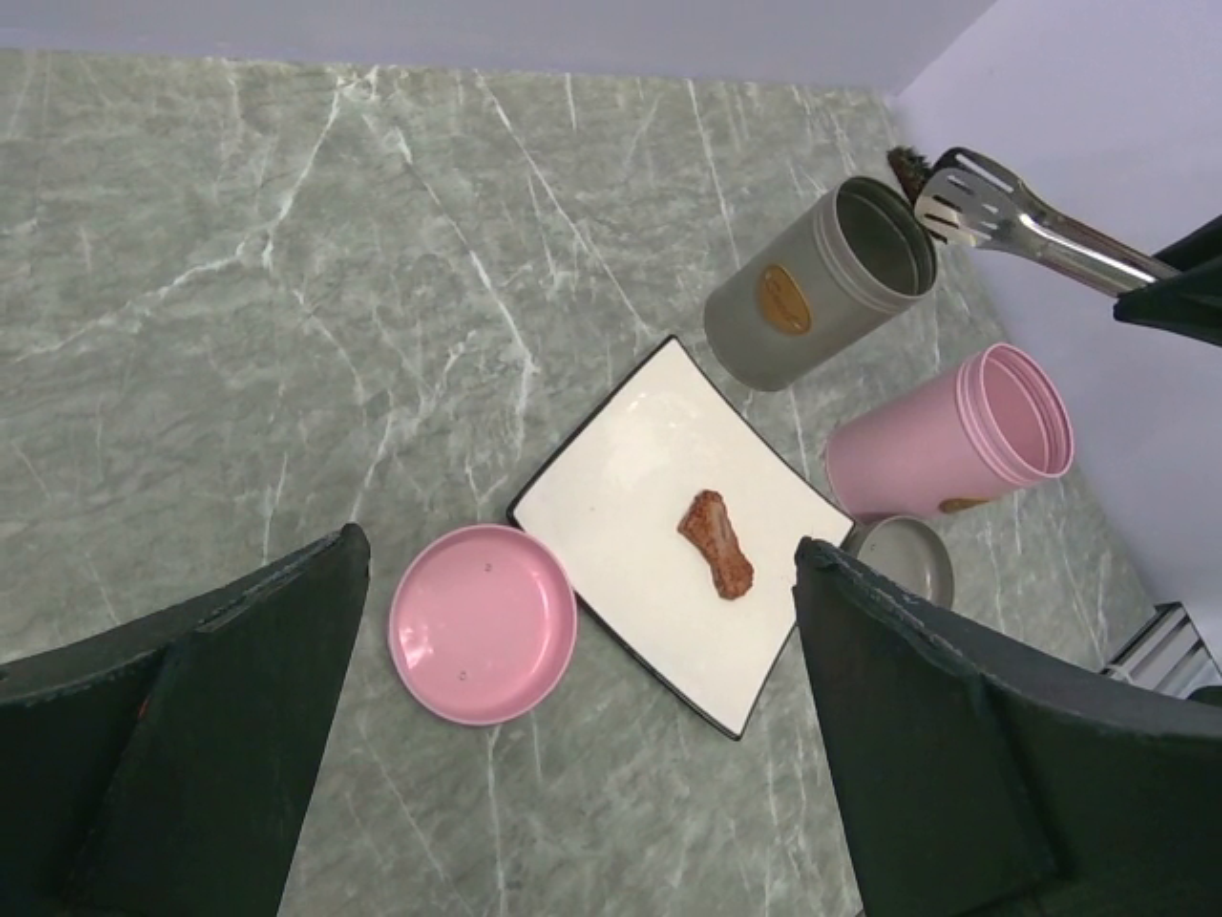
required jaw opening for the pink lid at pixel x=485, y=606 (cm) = 11
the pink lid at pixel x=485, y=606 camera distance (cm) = 45
